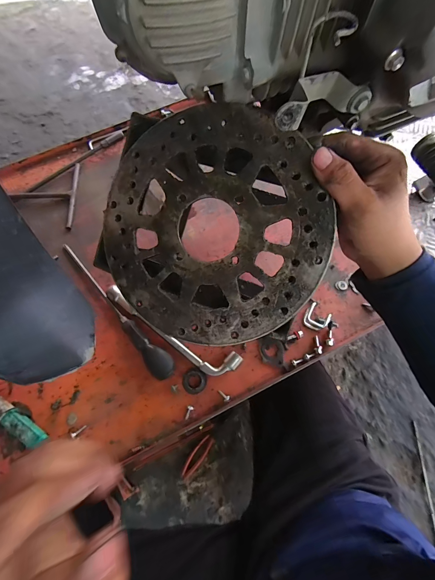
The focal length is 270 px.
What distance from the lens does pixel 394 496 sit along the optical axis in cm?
45.1

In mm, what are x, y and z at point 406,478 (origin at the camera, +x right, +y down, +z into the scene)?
(482, 481, 699)

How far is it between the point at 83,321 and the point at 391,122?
1.030 feet

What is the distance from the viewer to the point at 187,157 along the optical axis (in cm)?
25.1

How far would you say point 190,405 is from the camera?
0.39m

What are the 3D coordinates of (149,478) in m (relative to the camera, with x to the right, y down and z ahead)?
(-0.180, 0.496, 0.718)

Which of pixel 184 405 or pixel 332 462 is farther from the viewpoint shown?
pixel 332 462

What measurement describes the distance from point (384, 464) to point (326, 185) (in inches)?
31.75

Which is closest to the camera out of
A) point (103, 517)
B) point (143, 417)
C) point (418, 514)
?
point (143, 417)

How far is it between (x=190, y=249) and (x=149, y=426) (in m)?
0.28

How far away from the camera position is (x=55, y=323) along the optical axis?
7.89 inches

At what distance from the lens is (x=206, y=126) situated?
0.802ft

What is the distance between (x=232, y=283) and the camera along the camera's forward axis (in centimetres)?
25.1

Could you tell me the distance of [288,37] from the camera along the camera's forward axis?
199mm

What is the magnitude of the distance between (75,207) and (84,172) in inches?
3.22

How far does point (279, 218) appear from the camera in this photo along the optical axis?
0.778ft

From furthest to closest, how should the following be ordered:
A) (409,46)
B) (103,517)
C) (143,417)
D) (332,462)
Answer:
1. (103,517)
2. (332,462)
3. (143,417)
4. (409,46)

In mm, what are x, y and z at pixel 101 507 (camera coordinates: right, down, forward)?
(-244, 456, 575)

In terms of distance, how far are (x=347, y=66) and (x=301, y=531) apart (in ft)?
1.76

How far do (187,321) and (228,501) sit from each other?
0.66 metres

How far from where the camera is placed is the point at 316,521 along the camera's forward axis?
0.38 meters

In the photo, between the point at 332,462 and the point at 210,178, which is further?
the point at 332,462

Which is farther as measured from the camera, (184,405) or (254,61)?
(184,405)
